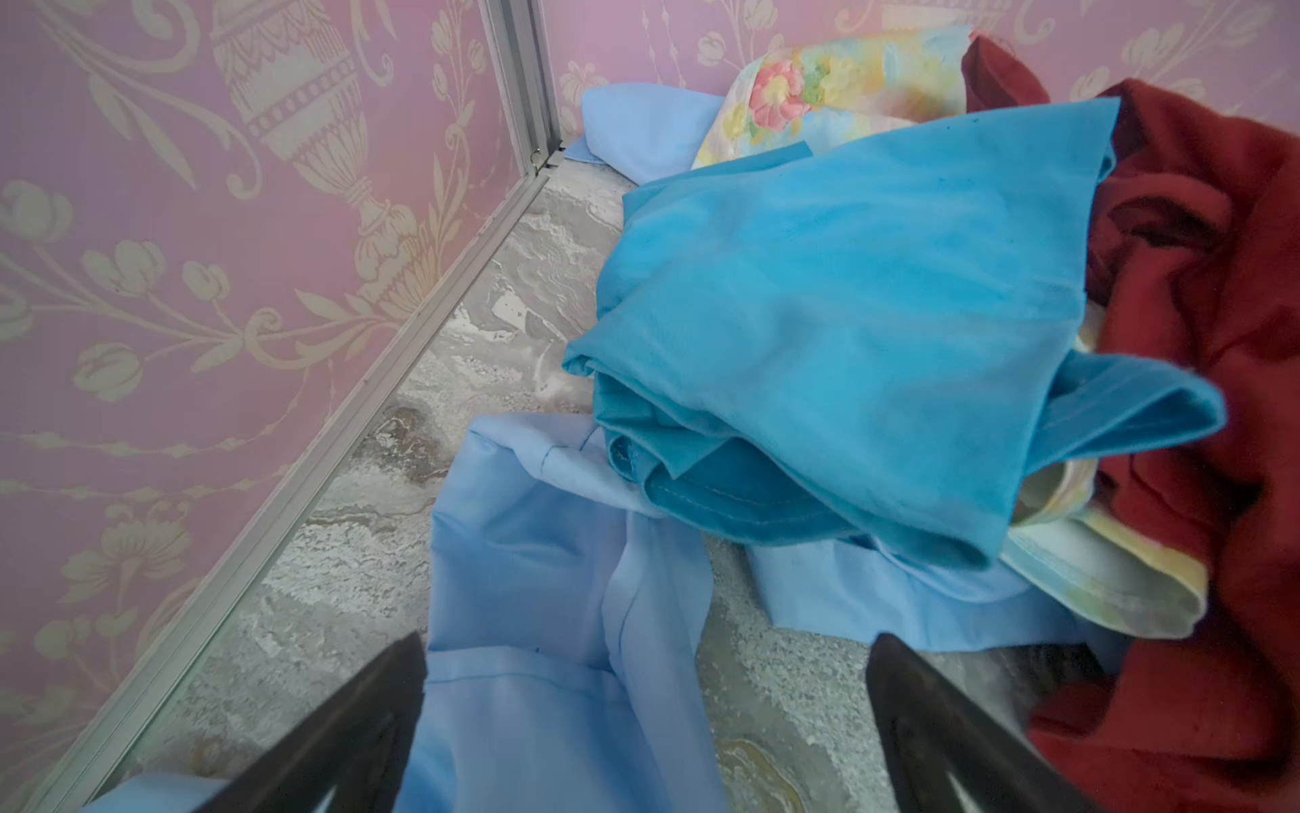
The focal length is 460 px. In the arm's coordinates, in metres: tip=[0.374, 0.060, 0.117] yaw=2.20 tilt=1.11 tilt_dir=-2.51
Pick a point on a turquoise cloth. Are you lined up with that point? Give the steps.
Turquoise cloth: at (823, 351)
Where the gripper would land if lowered vertically: (643, 692)
Error right in the picture ≈ 0.057 m
Error up in the picture ≈ 0.080 m
Picture right, in the arm's axes = (cos(yaw), sin(yaw)) = (cos(2.20), sin(2.20)) = (-0.589, 0.808)
Picture up, in the arm's axes = (-sin(yaw), cos(yaw)) = (-0.808, -0.589)
Move = error right · picture right + error up · picture up = 0.057 · (-0.589, 0.808) + 0.080 · (-0.808, -0.589) = (-0.098, -0.001) m
Goal = tip + move = (0.374, 0.060) + (-0.098, -0.001) = (0.276, 0.059) m
Distance to move = √((-0.098)² + (-0.001)²) = 0.098 m
Lined up (within 0.02 m)? 0.098 ≥ 0.02, so no
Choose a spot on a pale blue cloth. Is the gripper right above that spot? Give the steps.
Pale blue cloth: at (647, 125)
Where the gripper would land if lowered vertically: (643, 692)
Error right in the picture ≈ 0.008 m
Error up in the picture ≈ 0.371 m
Picture right, in the arm's axes = (cos(yaw), sin(yaw)) = (cos(2.20), sin(2.20)) = (-0.589, 0.808)
Picture up, in the arm's axes = (-sin(yaw), cos(yaw)) = (-0.808, -0.589)
Move = error right · picture right + error up · picture up = 0.008 · (-0.589, 0.808) + 0.371 · (-0.808, -0.589) = (-0.304, -0.212) m
Goal = tip + move = (0.374, 0.060) + (-0.304, -0.212) = (0.070, -0.152) m
Distance to move = √((-0.304)² + (-0.212)²) = 0.371 m
Lined up (within 0.02 m)? 0.371 ≥ 0.02, so no
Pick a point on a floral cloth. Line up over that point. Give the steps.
Floral cloth: at (837, 91)
Where the gripper would land if lowered vertically: (643, 692)
Error right in the picture ≈ 0.135 m
Error up in the picture ≈ 0.321 m
Picture right, in the arm's axes = (cos(yaw), sin(yaw)) = (cos(2.20), sin(2.20)) = (-0.589, 0.808)
Picture up, in the arm's axes = (-sin(yaw), cos(yaw)) = (-0.808, -0.589)
Move = error right · picture right + error up · picture up = 0.135 · (-0.589, 0.808) + 0.321 · (-0.808, -0.589) = (-0.339, -0.080) m
Goal = tip + move = (0.374, 0.060) + (-0.339, -0.080) = (0.035, -0.020) m
Distance to move = √((-0.339)² + (-0.080)²) = 0.348 m
Already lined up (within 0.02 m)? 0.348 ≥ 0.02, so no
